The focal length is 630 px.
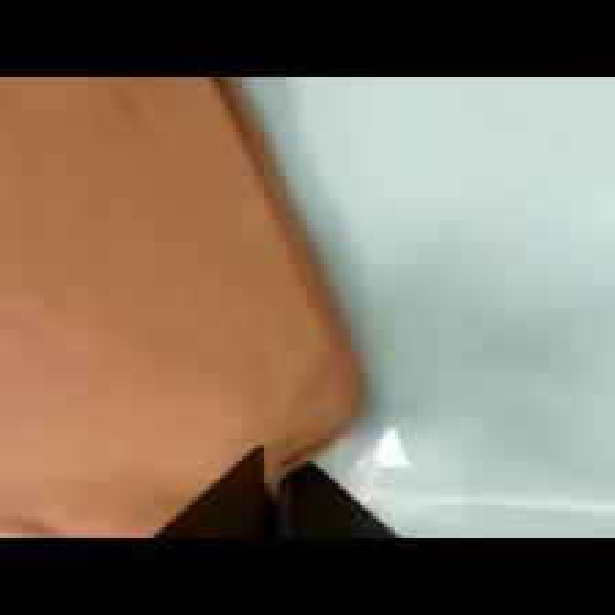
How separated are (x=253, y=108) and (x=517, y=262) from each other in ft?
0.221

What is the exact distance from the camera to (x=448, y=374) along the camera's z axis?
15.5cm

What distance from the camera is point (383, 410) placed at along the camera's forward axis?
0.171m

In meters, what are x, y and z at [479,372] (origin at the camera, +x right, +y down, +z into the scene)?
(0.051, 0.007, 0.150)

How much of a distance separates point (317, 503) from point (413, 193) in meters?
0.074

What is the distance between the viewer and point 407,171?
0.131 m

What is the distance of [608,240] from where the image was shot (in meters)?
0.119

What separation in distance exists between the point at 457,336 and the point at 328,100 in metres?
0.061

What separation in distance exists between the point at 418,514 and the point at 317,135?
111 mm

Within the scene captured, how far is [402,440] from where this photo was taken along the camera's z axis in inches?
6.82

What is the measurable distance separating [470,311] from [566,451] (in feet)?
0.135

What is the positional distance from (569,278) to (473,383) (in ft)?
0.117

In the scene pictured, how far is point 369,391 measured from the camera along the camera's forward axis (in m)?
0.170

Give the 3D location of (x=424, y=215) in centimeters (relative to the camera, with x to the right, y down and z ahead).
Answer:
(3.4, -2.7, 13.5)

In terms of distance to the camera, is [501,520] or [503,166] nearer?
[503,166]

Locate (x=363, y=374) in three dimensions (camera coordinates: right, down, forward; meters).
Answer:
(0.026, 0.009, 0.168)

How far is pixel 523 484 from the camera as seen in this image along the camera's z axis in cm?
15.9

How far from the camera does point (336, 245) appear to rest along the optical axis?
15.2 centimetres

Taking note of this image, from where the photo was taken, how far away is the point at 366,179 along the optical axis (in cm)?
13.7
